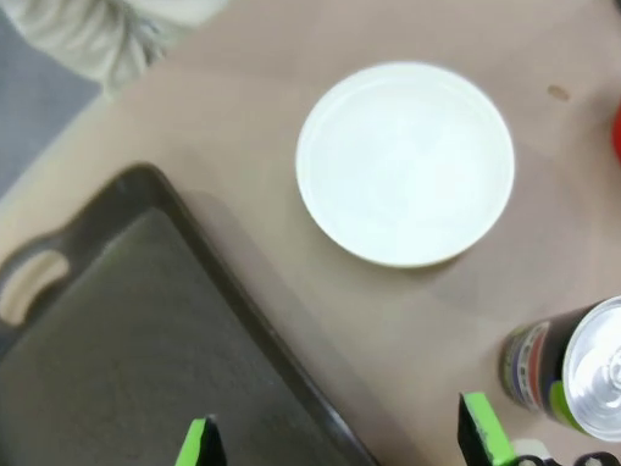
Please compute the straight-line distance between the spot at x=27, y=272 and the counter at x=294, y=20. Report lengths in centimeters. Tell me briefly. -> Straight-line distance, the spot at x=27, y=272 to the counter at x=294, y=20: 26.3 cm.
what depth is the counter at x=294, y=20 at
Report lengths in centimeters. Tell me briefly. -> In this image, the depth of the counter at x=294, y=20 is roughly 29.1 cm.
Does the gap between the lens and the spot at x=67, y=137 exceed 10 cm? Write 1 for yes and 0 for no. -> 1
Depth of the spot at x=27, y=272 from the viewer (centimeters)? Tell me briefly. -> Along the camera's viewing axis, the spot at x=27, y=272 is 27.3 cm out.
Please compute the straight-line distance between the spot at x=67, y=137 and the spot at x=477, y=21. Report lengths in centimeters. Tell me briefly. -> Going straight from the spot at x=67, y=137 to the spot at x=477, y=21 covers 31.5 cm.
